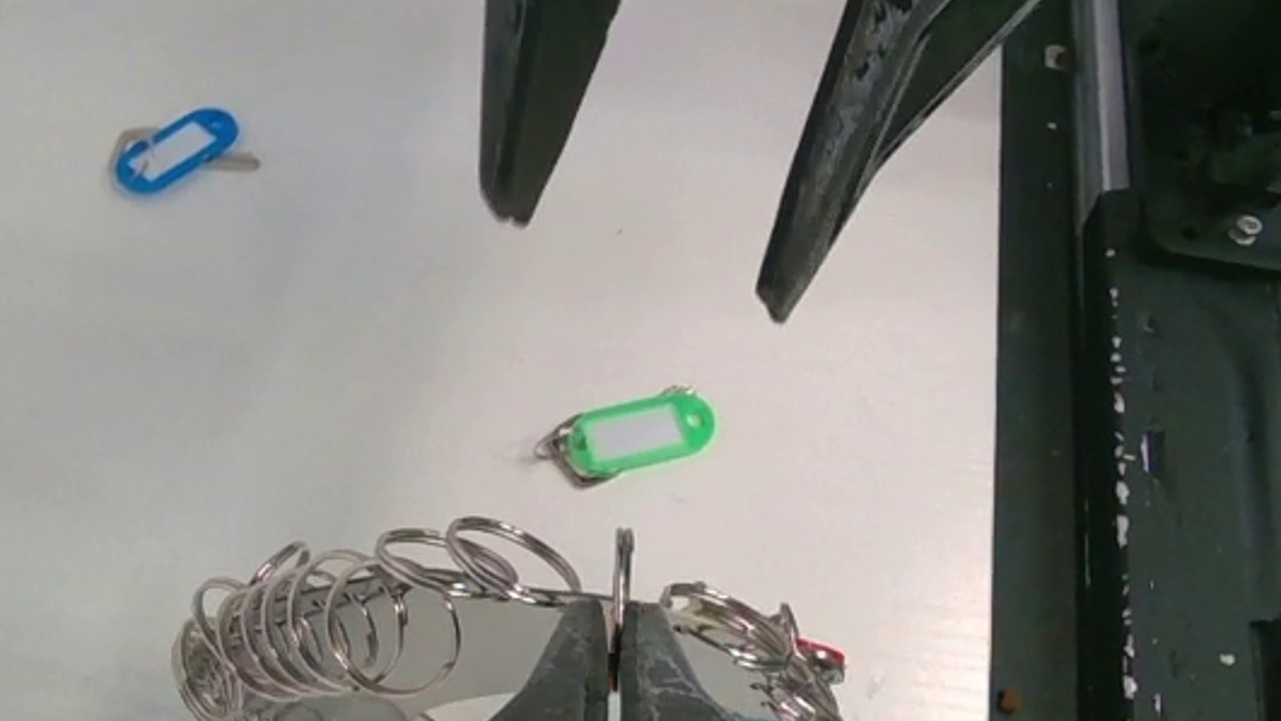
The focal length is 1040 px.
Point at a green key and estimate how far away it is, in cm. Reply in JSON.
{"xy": [640, 432], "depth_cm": 33.6}
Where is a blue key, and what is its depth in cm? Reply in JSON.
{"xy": [179, 153], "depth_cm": 37.7}
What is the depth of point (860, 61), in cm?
12.6
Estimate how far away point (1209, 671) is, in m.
0.31
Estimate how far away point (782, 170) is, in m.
0.40
